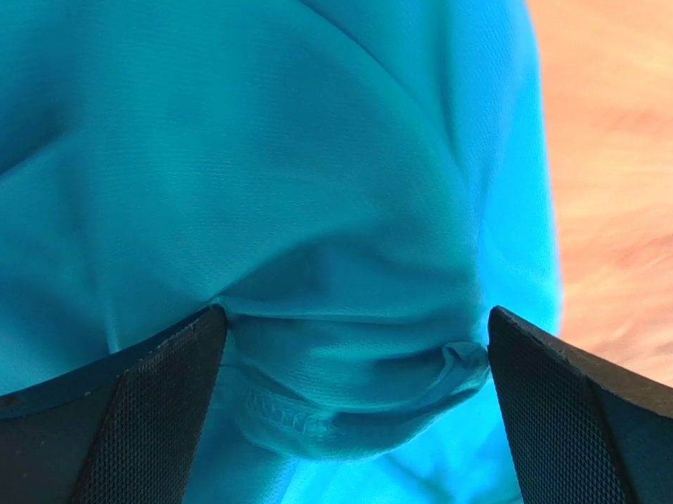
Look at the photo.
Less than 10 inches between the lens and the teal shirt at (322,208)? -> yes
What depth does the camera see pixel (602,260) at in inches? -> 10.2
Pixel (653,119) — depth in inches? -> 8.2
